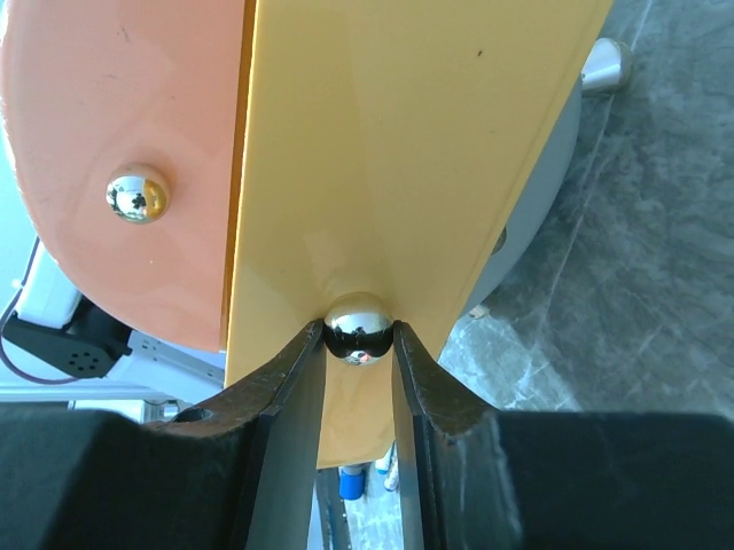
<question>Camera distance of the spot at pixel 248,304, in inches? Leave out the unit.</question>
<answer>5.5</answer>
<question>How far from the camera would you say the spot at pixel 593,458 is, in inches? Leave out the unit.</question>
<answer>1.3</answer>
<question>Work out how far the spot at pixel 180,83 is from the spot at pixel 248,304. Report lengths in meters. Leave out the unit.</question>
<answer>0.086</answer>
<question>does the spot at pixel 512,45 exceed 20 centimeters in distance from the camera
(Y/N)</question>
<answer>N.</answer>
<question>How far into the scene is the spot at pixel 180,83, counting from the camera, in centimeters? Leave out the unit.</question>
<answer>16.0</answer>
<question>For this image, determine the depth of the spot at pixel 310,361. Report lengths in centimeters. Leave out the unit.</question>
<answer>10.4</answer>
